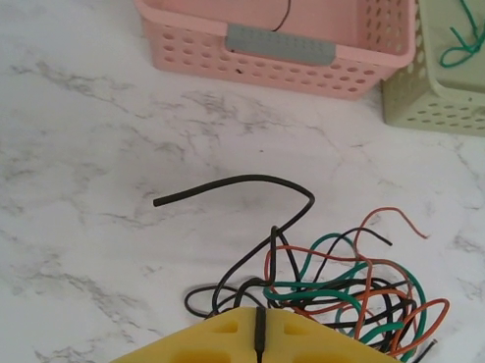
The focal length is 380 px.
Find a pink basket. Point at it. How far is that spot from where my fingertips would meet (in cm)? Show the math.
Where the fingertips would meet: at (261, 330), depth ≈ 9.5 cm
Pink basket: at (364, 16), depth ≈ 37.2 cm
Ahead = object depth - fingertip depth = 37.2 - 9.5 = 27.7 cm
Right of the fingertips ≈ 10.4 cm
Down from the fingertips ≈ -22.1 cm
Total distance = √(ahead² + right² + down²) = √(27.7² + 10.4² + (-22.1)²) = 36.9 cm
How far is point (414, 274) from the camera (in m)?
0.341
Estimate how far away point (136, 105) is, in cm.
32.6
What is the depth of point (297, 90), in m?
0.352
